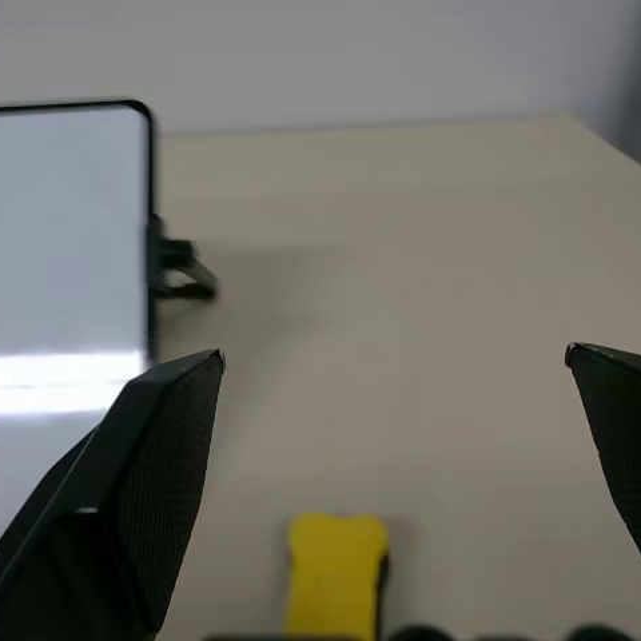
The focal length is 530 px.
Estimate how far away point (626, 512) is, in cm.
8.3
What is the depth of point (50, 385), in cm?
21.5
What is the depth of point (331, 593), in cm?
17.3
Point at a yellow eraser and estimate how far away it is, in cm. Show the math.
Location: (338, 553)
Edge pixels: (291, 575), (381, 578)
Size in pixels = sqrt((381 - 291)^2 + (578 - 575)^2) = 90 px
Actual size ≈ 3.1 cm
Depth = focal length * actual size / size in pixels = 530 * 3.1 / 90 = 18.3 cm
